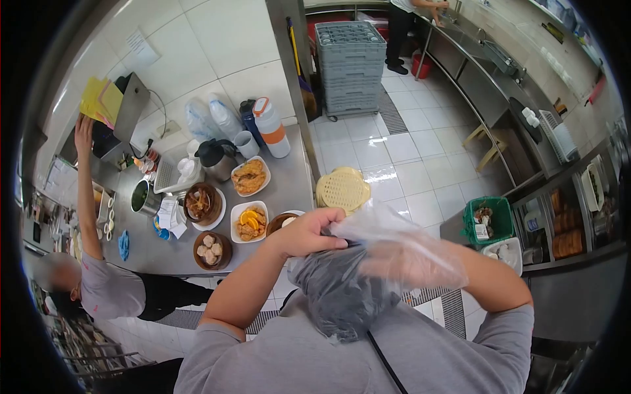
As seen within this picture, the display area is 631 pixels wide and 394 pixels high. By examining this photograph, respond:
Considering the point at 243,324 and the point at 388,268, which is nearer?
the point at 388,268

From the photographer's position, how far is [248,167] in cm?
70.5

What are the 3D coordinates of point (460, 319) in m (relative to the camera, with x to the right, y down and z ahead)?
(1.157, 1.074, 1.197)

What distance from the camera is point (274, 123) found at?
2.127 feet

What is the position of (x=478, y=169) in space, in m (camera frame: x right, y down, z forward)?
(1.498, -0.251, 1.564)

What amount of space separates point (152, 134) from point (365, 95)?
66.24 inches

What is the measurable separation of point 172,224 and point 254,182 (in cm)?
42.7

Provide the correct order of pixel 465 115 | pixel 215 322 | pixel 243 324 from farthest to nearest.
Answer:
pixel 465 115, pixel 243 324, pixel 215 322

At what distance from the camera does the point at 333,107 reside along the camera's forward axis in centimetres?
170.9

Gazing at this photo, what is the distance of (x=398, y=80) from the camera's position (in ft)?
6.975

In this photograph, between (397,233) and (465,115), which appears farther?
(465,115)

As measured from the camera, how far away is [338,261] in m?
0.294

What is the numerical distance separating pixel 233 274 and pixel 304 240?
170 mm

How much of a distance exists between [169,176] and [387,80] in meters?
2.397

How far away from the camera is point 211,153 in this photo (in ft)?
2.252

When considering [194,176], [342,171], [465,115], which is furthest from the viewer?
[465,115]

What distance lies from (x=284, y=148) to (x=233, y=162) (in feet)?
0.740

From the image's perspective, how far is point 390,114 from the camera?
6.302 ft

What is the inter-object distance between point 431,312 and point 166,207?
1893 millimetres

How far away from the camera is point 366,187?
1.219 m

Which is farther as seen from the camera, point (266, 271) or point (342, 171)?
point (342, 171)

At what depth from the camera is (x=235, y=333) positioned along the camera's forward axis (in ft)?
0.989

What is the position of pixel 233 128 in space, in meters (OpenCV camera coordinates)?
(-0.364, -0.263, 0.715)
